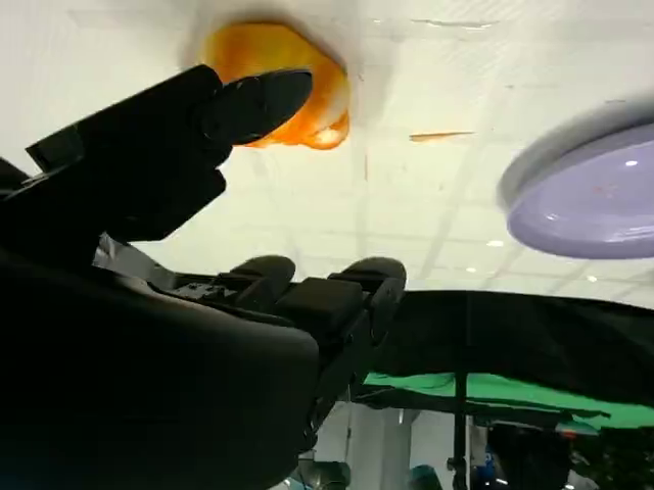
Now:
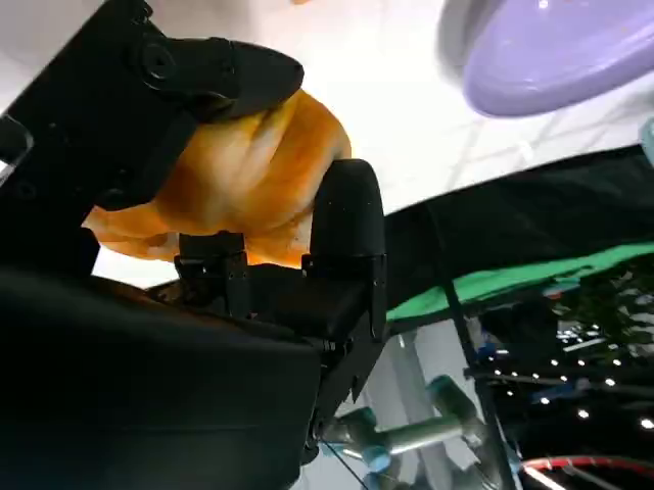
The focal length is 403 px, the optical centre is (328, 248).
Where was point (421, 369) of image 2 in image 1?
[410, 450]
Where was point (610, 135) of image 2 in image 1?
[641, 295]
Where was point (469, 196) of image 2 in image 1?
[509, 303]
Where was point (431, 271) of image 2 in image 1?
[450, 356]
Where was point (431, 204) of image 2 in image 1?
[471, 296]
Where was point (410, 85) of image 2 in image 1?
[472, 202]
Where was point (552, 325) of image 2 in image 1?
[562, 470]
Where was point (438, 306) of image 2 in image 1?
[445, 392]
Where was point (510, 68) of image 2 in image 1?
[549, 217]
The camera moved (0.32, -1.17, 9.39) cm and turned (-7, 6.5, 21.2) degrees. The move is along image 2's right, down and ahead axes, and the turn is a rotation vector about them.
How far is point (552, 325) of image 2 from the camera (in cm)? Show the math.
Match in image 1: (562, 470)
Lens distortion: small
Without the rotation = (562, 470) rotated by (7, -6.5, -21.2) degrees = (545, 320)
Disparity in x = 545 - 552 = -7 px, too small to triangulate
Estimated depth: about 327.4 cm
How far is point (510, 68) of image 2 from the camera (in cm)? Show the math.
Match in image 1: (549, 217)
Lens distortion: small
Without the rotation = (549, 217) rotated by (7, -6.5, -21.2) degrees = (465, 102)
Disparity in x = 465 - 510 = -45 px
Pixels from centre = 465 - 328 = 137 px
Depth = (focal length * move right - pixels from centre * move ahead) / disparity = (403 * 0.32 - 137 * 9.39) / (-45) = (128.96 - 1286.43) / (-45) = -1157.47 / (-45) = 25.7 cm
